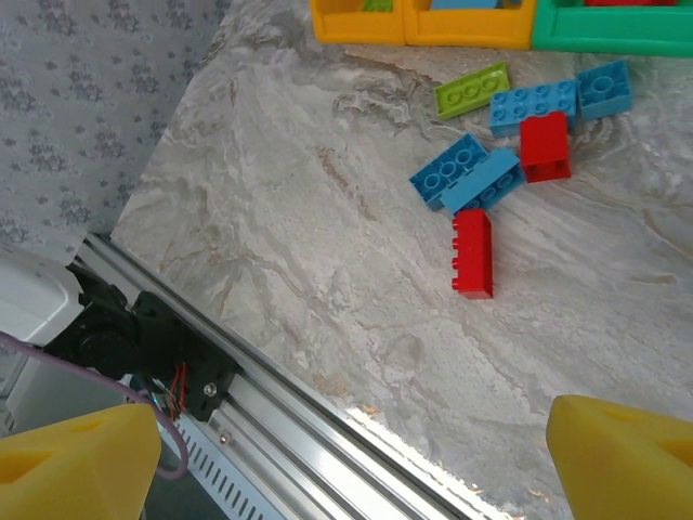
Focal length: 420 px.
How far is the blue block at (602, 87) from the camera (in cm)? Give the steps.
Physical size ≈ 3.7 cm
Endpoints: (598, 67), (609, 115)
Size in pixels = √((609 − 598)² + (115 − 67)²) = 49 px
Distance = focal length × physical size ÷ size in pixels = 420 × 3.7 ÷ 49 = 31.7 cm
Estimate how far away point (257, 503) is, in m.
0.381
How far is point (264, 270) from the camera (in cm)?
45.5
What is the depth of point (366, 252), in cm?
39.6
